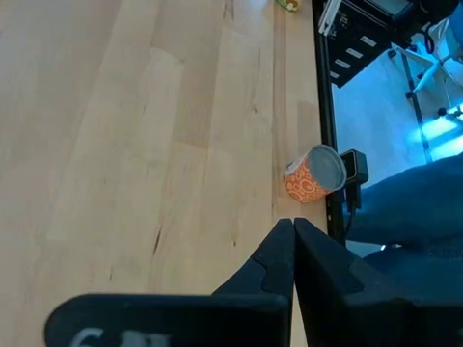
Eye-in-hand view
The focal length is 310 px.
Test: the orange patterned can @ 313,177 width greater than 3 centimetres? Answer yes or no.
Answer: Yes.
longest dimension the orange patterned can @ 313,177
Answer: It measures roughly 8.6 centimetres.
